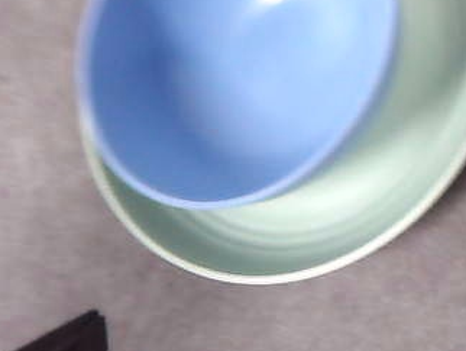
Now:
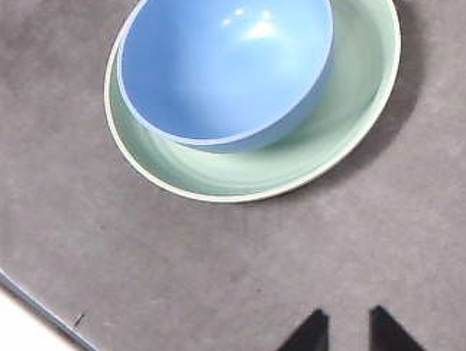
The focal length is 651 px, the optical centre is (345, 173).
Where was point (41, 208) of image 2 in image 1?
out of view
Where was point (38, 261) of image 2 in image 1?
out of view
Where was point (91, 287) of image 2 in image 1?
out of view
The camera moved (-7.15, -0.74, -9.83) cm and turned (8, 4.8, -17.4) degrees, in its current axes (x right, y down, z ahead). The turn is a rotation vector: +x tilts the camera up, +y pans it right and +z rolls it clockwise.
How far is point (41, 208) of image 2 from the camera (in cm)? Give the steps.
Match in image 1: out of view, so can't triangulate
Depth: about 43.9 cm
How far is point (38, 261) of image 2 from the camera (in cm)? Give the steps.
Match in image 1: out of view, so can't triangulate
Depth: about 42.3 cm
